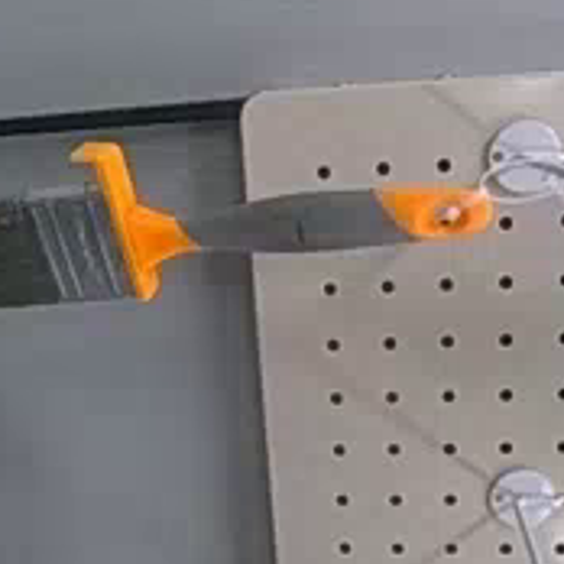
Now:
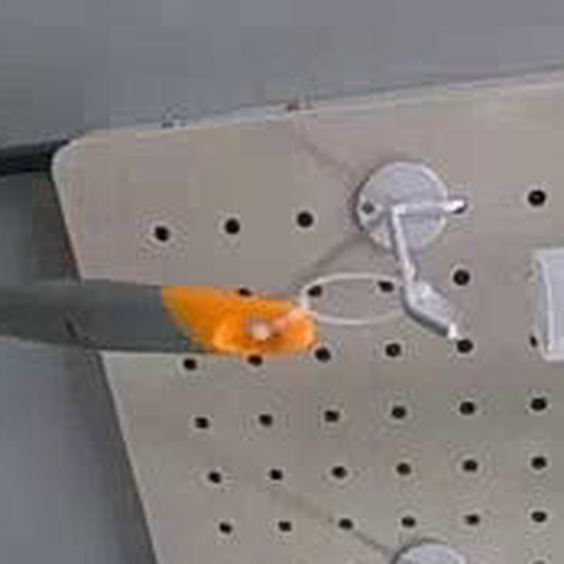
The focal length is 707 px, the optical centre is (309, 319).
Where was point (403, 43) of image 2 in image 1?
[524, 41]
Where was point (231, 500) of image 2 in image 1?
[348, 422]
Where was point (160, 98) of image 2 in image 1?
[326, 74]
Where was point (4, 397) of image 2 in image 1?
[147, 329]
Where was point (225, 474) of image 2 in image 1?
[346, 396]
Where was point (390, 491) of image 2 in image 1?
[492, 416]
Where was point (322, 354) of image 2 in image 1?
[445, 284]
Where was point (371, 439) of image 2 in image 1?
[479, 365]
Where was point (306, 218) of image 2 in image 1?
[445, 164]
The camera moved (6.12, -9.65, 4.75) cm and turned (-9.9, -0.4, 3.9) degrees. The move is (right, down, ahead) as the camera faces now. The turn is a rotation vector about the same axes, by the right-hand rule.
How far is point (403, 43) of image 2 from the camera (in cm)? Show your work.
In image 1: (524, 41)
Lens distortion: small
With the camera's turn undone = (524, 41) rotated by (9.9, 0.4, -3.9) degrees = (524, -129)
Shift in y = -129 - 43 = -172 px
Pixels from centre = -129 - 319 = -448 px
Depth = (focal length * move down - pixels from centre * move ahead) / shift = (707 * (-9.65) - (-448) * 4.75) / (-172) = (-6822.55 - (-2128)) / (-172) = -4694.55 / (-172) = 27.3 cm
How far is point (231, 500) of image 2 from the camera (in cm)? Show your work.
In image 1: (348, 422)
Lens distortion: small
With the camera's turn undone = (348, 422) rotated by (9.9, 0.4, -3.9) degrees = (355, 296)
Shift in y = 296 - 500 = -204 px
Pixels from centre = 296 - 319 = -23 px
Depth = (focal length * move down - pixels from centre * move ahead) / shift = (707 * (-9.65) - (-23) * 4.75) / (-204) = (-6822.55 - (-109.25)) / (-204) = -6713.3 / (-204) = 32.9 cm
